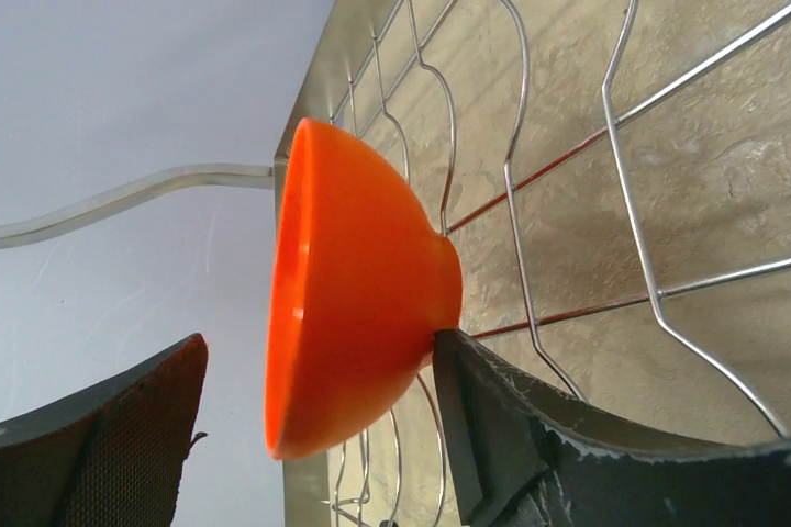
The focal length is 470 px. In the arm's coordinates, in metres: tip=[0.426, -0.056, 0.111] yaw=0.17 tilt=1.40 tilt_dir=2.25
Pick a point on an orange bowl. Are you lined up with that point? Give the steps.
Orange bowl: pixel (365, 296)
Spot straight below the gripper: (570, 351)
Offset right in the picture: about 0.036 m, after correcting for the viewing angle (in raw pixels, the point is left of the landing spot)
Offset up in the picture: about 0.011 m
Picture right, in the arm's axes = (cos(yaw), sin(yaw)) = (cos(0.17), sin(0.17)) = (0.986, 0.169)
Picture up, in the arm's axes = (-sin(yaw), cos(yaw)) = (-0.169, 0.986)
Move = offset right * picture right + offset up * picture up = 0.036 * (0.986, 0.169) + 0.011 * (-0.169, 0.986) = (0.034, 0.017) m
Goal = tip + move = (0.426, -0.056) + (0.034, 0.017) = (0.460, -0.039) m
Length of the move = sqrt(0.034^2 + 0.017^2) = 0.038 m
Lined up (within 0.02 m)? 0.038 >= 0.02, so no
